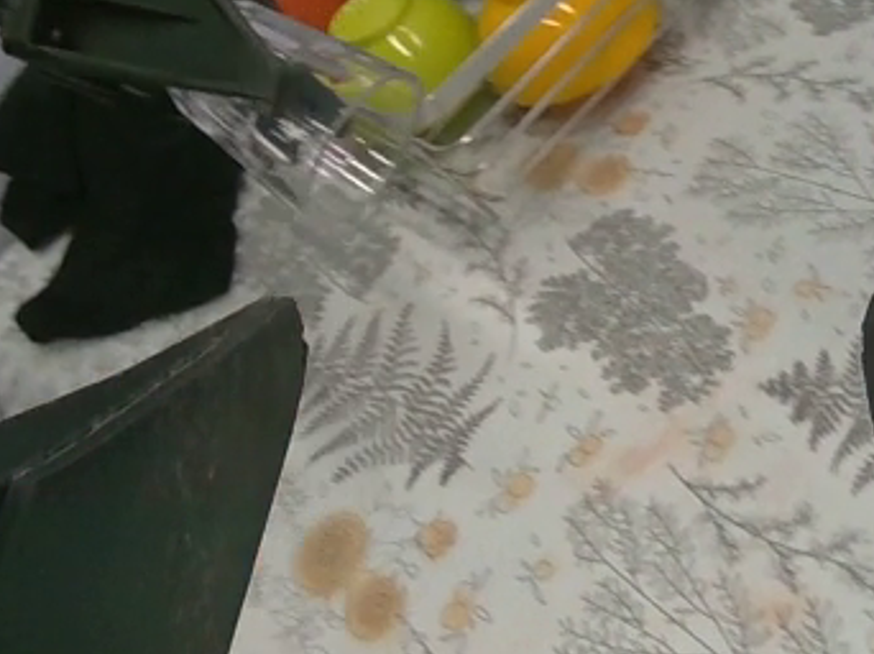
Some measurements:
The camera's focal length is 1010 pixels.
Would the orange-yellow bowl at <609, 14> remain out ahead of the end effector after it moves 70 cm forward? No
